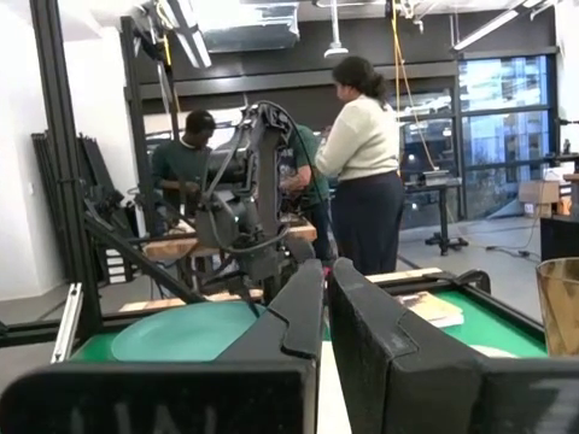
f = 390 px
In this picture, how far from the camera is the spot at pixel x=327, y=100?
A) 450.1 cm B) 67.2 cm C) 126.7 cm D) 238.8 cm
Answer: A) 450.1 cm
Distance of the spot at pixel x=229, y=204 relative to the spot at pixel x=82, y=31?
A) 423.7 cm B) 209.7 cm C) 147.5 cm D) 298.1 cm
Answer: A) 423.7 cm
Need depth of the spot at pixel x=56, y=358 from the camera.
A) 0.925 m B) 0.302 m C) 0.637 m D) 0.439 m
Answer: C) 0.637 m
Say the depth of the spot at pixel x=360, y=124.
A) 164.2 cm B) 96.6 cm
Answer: A) 164.2 cm
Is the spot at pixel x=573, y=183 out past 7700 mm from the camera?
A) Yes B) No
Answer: B) No
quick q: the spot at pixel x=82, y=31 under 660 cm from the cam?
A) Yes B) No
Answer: A) Yes
